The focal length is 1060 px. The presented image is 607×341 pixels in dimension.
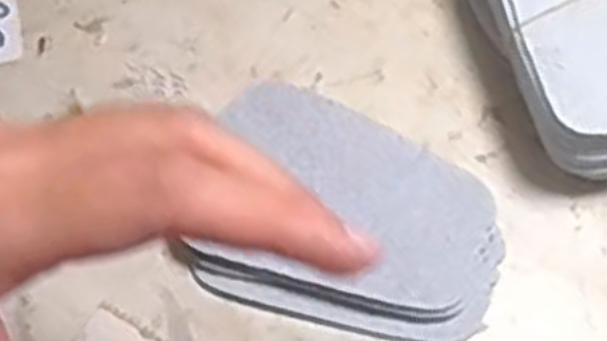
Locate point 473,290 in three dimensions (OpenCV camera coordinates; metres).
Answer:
(0.058, 0.041, 0.363)

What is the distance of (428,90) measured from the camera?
400 mm

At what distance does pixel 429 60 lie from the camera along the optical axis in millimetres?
404

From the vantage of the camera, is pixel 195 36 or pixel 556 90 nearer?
pixel 556 90

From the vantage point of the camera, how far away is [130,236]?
0.200 metres

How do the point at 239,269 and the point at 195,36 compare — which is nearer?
the point at 239,269

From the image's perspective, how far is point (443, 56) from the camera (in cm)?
40.6

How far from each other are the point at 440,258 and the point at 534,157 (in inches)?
2.25

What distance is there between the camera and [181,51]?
16.01 inches

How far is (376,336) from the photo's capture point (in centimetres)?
36.0

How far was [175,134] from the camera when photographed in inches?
8.38

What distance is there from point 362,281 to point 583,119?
0.090 metres

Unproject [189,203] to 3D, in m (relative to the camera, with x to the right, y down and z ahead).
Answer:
(-0.021, 0.006, 0.198)

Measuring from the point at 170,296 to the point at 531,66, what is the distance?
0.146 metres

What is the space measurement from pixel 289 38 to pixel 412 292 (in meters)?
0.114

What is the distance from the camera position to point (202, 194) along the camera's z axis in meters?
0.200

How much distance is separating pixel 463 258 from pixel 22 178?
0.194m

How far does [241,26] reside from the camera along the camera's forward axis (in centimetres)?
41.1

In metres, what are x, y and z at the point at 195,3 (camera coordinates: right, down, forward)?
(-0.042, -0.066, 0.415)

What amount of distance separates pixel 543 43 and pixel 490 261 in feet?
0.251
